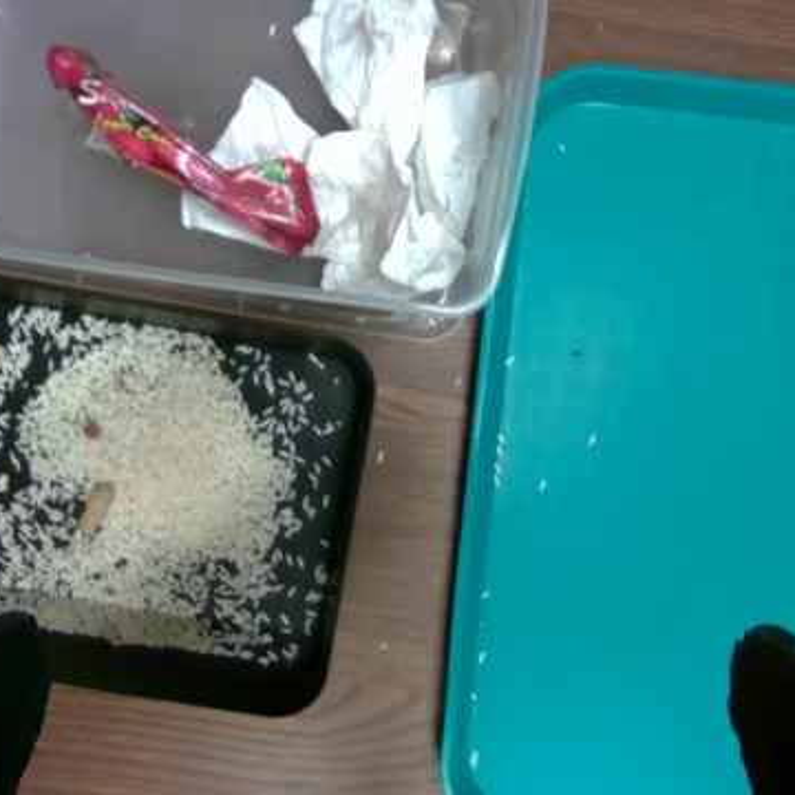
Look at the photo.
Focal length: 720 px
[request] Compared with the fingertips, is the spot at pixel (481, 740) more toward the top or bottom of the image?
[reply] bottom
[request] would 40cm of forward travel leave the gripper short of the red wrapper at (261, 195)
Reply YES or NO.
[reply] NO
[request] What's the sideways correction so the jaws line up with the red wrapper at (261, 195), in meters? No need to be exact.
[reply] 0.06 left
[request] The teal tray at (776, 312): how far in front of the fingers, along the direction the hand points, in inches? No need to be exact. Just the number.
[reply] 12
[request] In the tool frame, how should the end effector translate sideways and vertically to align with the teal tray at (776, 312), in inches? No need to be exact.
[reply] 8 right; 2 down
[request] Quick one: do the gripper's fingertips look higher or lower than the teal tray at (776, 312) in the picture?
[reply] lower
